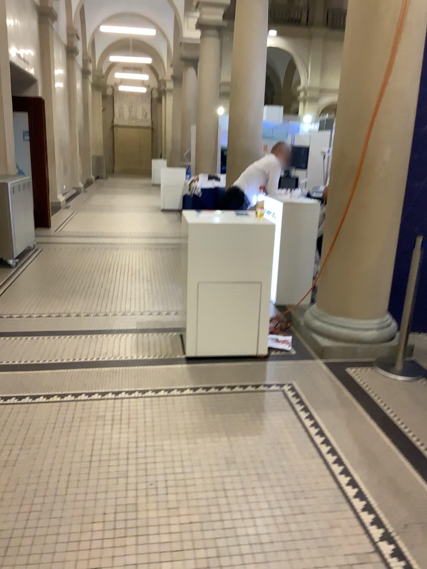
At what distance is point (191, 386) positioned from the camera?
119 inches

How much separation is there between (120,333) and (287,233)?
1.84 meters

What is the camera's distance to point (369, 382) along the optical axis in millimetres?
3162

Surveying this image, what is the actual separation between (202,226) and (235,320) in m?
0.71

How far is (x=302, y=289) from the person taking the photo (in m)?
4.59

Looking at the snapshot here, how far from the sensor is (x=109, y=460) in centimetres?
228

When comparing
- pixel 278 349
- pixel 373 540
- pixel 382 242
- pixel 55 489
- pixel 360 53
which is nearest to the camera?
pixel 373 540

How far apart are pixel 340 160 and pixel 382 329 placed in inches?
51.9

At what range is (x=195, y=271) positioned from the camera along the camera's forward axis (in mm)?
3205

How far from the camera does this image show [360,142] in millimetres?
3230

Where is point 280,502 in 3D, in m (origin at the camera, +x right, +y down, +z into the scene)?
(0.29, 0.97, 2.05)

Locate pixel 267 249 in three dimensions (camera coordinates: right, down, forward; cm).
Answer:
(37, -20, 324)

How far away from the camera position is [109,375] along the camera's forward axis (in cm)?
312

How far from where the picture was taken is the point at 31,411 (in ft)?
8.78

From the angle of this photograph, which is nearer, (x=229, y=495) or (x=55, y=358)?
(x=229, y=495)

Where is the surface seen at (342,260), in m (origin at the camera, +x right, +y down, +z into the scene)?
(0.95, -0.13, 3.49)

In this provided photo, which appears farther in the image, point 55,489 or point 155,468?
point 155,468

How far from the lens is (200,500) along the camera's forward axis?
2.05m

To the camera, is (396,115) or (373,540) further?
(396,115)

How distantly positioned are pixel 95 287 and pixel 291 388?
2.65 m

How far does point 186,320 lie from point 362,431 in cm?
134

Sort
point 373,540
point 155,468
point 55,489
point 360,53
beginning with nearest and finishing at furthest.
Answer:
point 373,540 → point 55,489 → point 155,468 → point 360,53

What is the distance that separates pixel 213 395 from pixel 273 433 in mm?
510
